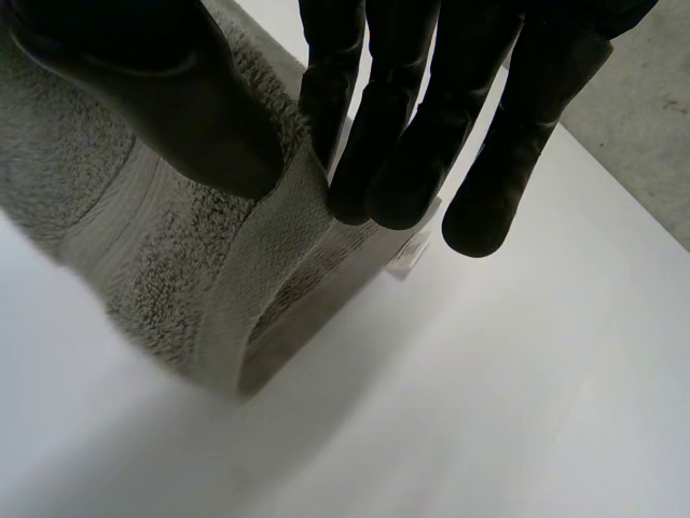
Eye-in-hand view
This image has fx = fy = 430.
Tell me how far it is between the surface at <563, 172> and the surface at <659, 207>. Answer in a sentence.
The Euclidean distance from the surface at <563, 172> to the surface at <659, 207> measures 17.5 centimetres.

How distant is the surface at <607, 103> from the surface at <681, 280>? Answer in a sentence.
The distance from the surface at <681, 280> to the surface at <607, 103> is 25.7 centimetres.

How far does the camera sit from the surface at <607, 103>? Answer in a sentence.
The surface at <607, 103> lies at roughly 58.7 centimetres from the camera.

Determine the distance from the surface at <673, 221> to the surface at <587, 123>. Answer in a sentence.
Going straight from the surface at <673, 221> to the surface at <587, 123> covers 18.2 centimetres.

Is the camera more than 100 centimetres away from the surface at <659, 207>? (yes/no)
no

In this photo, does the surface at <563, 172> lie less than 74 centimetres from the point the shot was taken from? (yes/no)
yes

